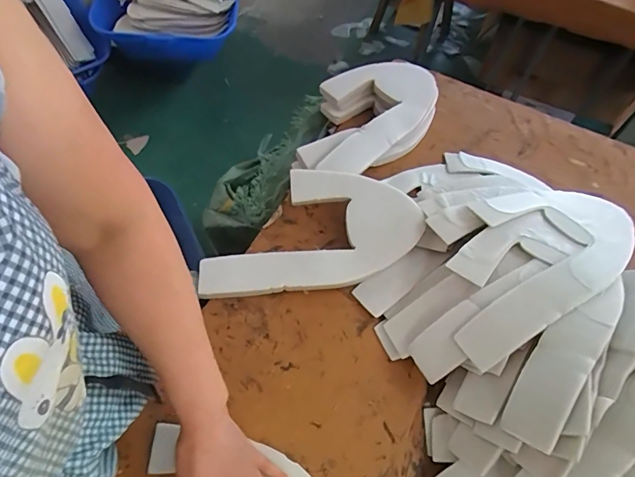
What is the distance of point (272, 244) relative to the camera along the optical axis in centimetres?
67.2

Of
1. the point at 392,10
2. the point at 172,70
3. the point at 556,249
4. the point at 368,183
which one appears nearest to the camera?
the point at 556,249

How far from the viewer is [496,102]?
86.5cm

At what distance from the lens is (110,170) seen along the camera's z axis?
332 millimetres

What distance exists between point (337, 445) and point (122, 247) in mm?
346

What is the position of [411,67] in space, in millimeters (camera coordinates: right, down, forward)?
(179, -327, 828)

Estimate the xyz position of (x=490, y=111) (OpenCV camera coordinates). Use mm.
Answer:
(339, -249, 848)

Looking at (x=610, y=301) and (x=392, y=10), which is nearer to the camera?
(x=610, y=301)

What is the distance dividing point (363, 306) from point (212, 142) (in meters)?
1.11

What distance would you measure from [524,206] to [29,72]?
59.2cm

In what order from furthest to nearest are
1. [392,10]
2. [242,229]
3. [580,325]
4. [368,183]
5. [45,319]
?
[392,10] → [242,229] → [368,183] → [580,325] → [45,319]

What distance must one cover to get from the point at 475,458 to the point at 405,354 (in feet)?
0.46

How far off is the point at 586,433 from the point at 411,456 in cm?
19.6

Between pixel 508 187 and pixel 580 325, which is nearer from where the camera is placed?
pixel 580 325

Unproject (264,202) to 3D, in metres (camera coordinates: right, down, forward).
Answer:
(-0.090, -0.062, 0.730)

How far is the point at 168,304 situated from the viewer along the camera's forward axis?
39.1 centimetres

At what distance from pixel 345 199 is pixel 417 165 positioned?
0.603ft

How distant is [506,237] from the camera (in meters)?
0.58

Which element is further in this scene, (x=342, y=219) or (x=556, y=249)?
(x=342, y=219)

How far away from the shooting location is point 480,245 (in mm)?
586

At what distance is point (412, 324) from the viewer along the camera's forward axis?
22.73 inches

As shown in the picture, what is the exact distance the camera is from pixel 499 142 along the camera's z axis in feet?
2.68

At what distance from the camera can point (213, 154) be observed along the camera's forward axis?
5.083 feet
